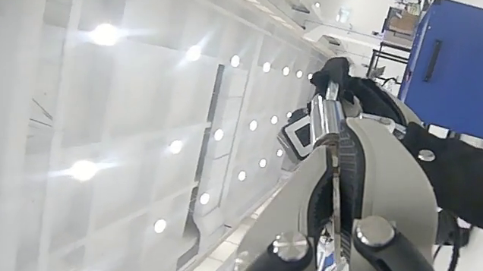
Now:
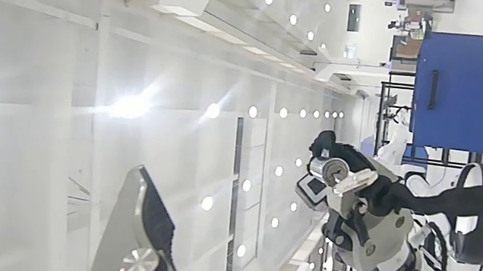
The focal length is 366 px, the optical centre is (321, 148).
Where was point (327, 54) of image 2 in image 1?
[320, 14]
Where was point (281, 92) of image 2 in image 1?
[267, 45]
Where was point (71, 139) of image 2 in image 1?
[37, 60]
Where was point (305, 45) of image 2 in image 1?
[299, 0]
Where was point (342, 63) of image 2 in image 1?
[333, 26]
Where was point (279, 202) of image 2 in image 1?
[249, 156]
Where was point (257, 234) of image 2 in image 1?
[222, 184]
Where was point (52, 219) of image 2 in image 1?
[10, 142]
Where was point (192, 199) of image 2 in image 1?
[161, 140]
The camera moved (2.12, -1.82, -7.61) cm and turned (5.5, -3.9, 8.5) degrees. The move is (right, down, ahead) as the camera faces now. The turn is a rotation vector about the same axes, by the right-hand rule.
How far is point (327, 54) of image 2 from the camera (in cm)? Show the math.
Same point in image 1: (320, 14)
Lens distortion: small
Corrected for the turn = (320, 14) rotated by (-5.5, 3.9, -8.5) degrees = (328, 52)
Parallax in y = 52 − 54 = -2 px, too small to triangulate
Estimated depth ≈ 605.0 cm
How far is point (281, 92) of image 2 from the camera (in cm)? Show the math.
Same point in image 1: (267, 45)
Lens distortion: small
Corrected for the turn = (267, 45) rotated by (-5.5, 3.9, -8.5) degrees = (281, 90)
Parallax in y = 90 − 92 = -2 px, too small to triangulate
Estimated depth ≈ 645.1 cm
